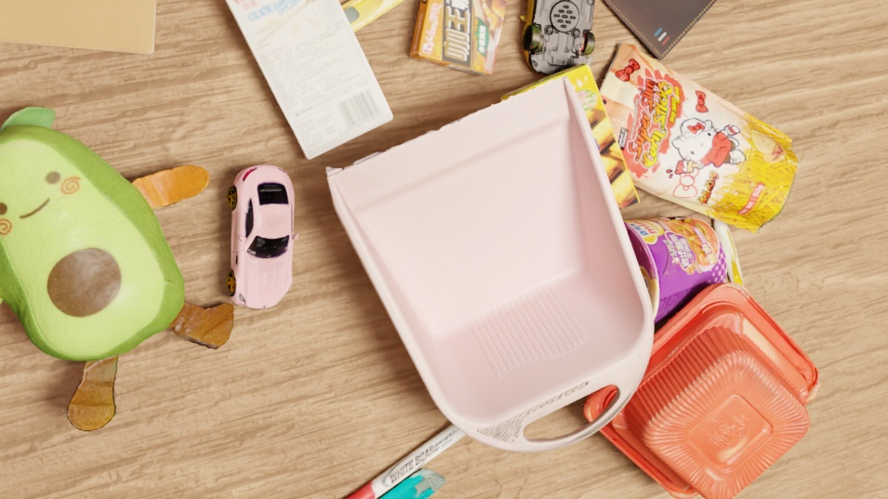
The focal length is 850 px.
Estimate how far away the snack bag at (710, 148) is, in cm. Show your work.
Opposite edges: (599, 85), (787, 198)
Real span ≈ 21.5 cm
Span in the image = √((787 - 599)² + (198 - 85)²) = 219 px
Depth = focal length · real span / span in the image = 850 · 21.5 / 219 = 83.4 cm
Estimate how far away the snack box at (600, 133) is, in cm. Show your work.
Opposite edges: (568, 68), (621, 208)
Real span ≈ 14.0 cm
Span in the image = √((621 - 568)² + (208 - 68)²) = 150 px
Depth = focal length · real span / span in the image = 850 · 14.0 / 150 = 79.3 cm
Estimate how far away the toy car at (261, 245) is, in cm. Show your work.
Opposite edges: (261, 164), (261, 309)
Real span ≈ 12.2 cm
Span in the image = 309 - 164 = 145 px
Depth = focal length · real span / span in the image = 850 · 12.2 / 145 = 71.5 cm
